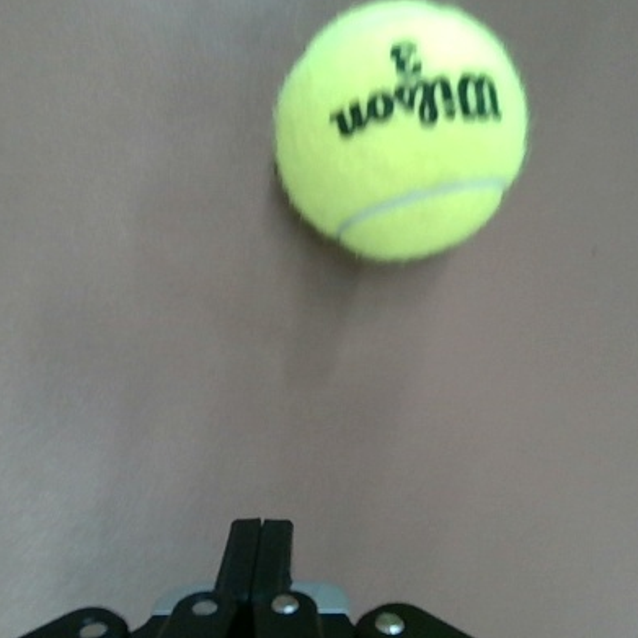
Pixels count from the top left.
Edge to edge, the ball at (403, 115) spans 6 centimetres.
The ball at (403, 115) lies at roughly 15 centimetres from the camera.
